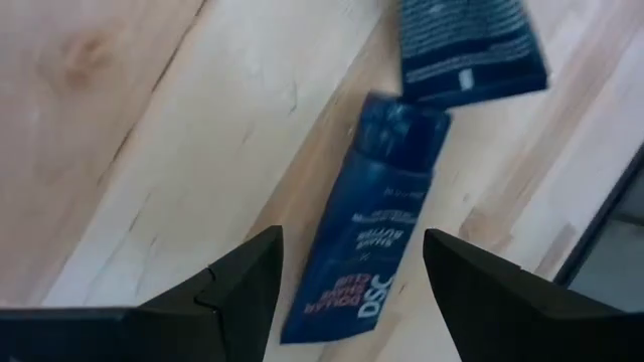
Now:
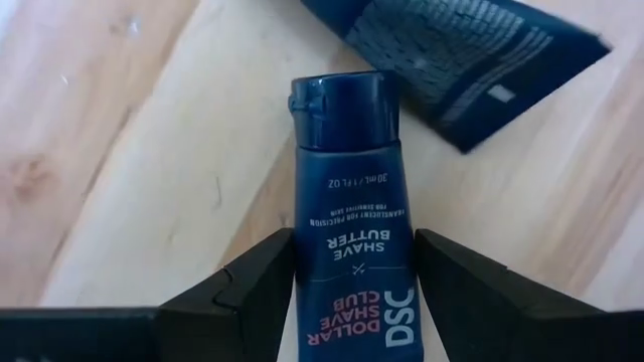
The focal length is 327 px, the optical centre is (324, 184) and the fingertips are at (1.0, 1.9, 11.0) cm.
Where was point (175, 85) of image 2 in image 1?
out of view
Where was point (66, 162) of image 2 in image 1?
[132, 46]
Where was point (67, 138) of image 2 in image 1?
[135, 17]
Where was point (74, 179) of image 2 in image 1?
[141, 70]
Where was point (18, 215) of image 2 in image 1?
[71, 103]
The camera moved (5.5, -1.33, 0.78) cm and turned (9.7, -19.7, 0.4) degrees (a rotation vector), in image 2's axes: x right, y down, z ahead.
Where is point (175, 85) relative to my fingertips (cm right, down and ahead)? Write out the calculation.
In image 1: out of view, so can't triangulate
Depth by eye ≈ 9.1 cm
Right of the camera = (x - centre x) × depth / focal length = (175 - 324) × 9.1 / 327 = -4.1 cm
Down from the camera = (y - centre y) × depth / focal length = (85 - 184) × 9.1 / 327 = -2.8 cm
Offset = (right, down, depth) - fingertips = (-4.1, -2.8, 9.1) - (1.0, 1.9, 11.0) = (-5.1, -4.7, -1.9) cm
Would closing now pinch that exact spot? no
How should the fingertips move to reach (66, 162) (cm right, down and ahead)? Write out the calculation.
In image 1: (132, 46)
Lens distortion: small
Without the rotation = (132, 46) rotated by (-9.7, 19.7, -0.4) degrees = (267, 121)
Shift in x = 267 - 66 = 201 px
Pixels from centre = 267 - 324 = -57 px
Depth = (focal length × move right - pixels from centre × move ahead) / shift = (327 × 5.5 - (-57) × 0.78) / 201 = (1798.5 - (-44.46)) / 201 = 1842.96 / 201 = 9.2 cm
Right of the camera = (x - centre x) × depth / focal length = (66 - 324) × 9.2 / 327 = -7.3 cm
Down from the camera = (y - centre y) × depth / focal length = (162 - 184) × 9.2 / 327 = -0.6 cm
Offset = (right, down, depth) - fingertips = (-7.3, -0.6, 9.2) - (1.0, 1.9, 11.0) = (-8.3, -2.5, -1.8) cm
Would closing now pinch that exact spot? no
